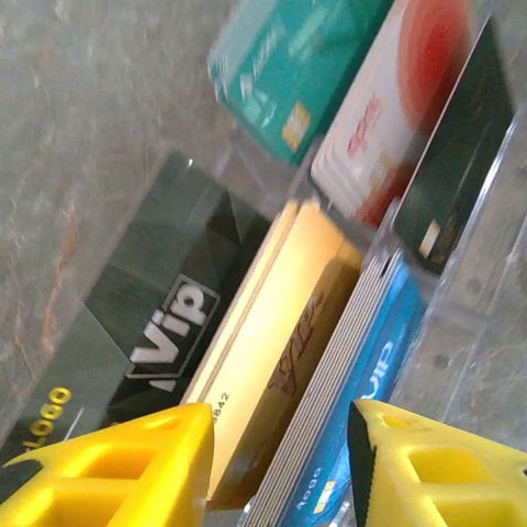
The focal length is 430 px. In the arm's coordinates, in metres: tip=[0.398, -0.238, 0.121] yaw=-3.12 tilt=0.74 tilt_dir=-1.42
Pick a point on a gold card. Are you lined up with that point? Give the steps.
Gold card: pixel (284, 307)
Going straight down, the gripper lands at: (288, 416)
Offset right in the image ≈ 0.001 m
Offset up in the image ≈ 0.029 m
Image right, in the arm's axes = (cos(yaw), sin(yaw)) = (cos(-3.12), sin(-3.12)) = (-1.000, -0.022)
Image up, in the arm's axes = (-sin(yaw), cos(yaw)) = (0.022, -1.000)
Move = offset right × image right + offset up × image up = 0.001 × (-1.000, -0.022) + 0.029 × (0.022, -1.000) = (0.000, -0.029) m
Target = tip + move = (0.398, -0.238) + (0.000, -0.029) = (0.398, -0.267) m
Distance to move = √(0.000² + (-0.029)²) = 0.029 m
Lined up (within 0.02 m)? 0.029 ≥ 0.02, so no
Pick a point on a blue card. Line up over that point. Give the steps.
Blue card: pixel (372, 384)
Going straight down, the gripper lands at: (288, 416)
Offset right in the image ≈ 0.026 m
Offset up in the image ≈ 0.008 m
Image right, in the arm's axes = (cos(yaw), sin(yaw)) = (cos(-3.12), sin(-3.12)) = (-1.000, -0.022)
Image up, in the arm's axes = (-sin(yaw), cos(yaw)) = (0.022, -1.000)
Move = offset right × image right + offset up × image up = 0.026 × (-1.000, -0.022) + 0.008 × (0.022, -1.000) = (-0.026, -0.009) m
Target = tip + move = (0.398, -0.238) + (-0.026, -0.009) = (0.372, -0.247) m
Distance to move = √((-0.026)² + (-0.009)²) = 0.028 m
Already lined up (within 0.02 m)? 0.028 ≥ 0.02, so no
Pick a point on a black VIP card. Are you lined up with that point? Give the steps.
Black VIP card: pixel (142, 329)
Going straight down, the gripper lands at: (288, 416)
Offset right in the image ≈ -0.035 m
Offset up in the image ≈ 0.022 m
Image right, in the arm's axes = (cos(yaw), sin(yaw)) = (cos(-3.12), sin(-3.12)) = (-1.000, -0.022)
Image up, in the arm's axes = (-sin(yaw), cos(yaw)) = (0.022, -1.000)
Move = offset right × image right + offset up × image up = -0.035 × (-1.000, -0.022) + 0.022 × (0.022, -1.000) = (0.035, -0.021) m
Target = tip + move = (0.398, -0.238) + (0.035, -0.021) = (0.433, -0.259) m
Distance to move = √(0.035² + (-0.021)²) = 0.041 m
Lined up (within 0.02 m)? 0.041 ≥ 0.02, so no
